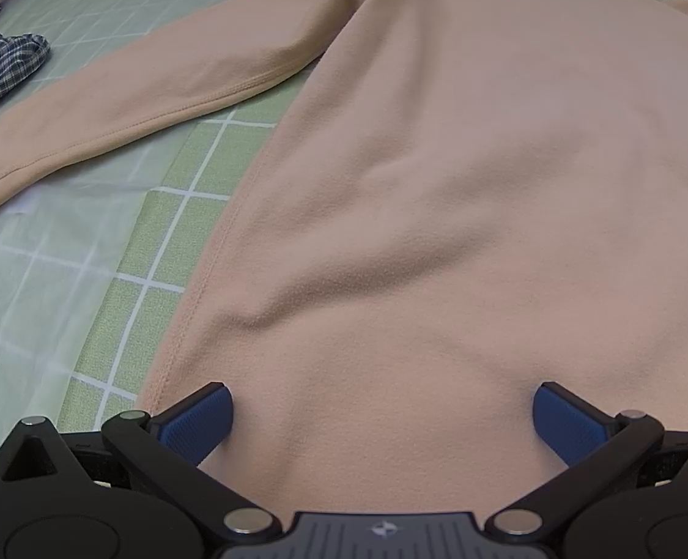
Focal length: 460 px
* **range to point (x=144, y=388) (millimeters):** 156
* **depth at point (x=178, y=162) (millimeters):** 209
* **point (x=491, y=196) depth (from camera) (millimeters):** 175
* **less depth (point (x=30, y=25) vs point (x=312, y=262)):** point (x=312, y=262)
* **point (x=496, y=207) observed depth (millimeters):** 173
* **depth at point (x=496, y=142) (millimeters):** 187
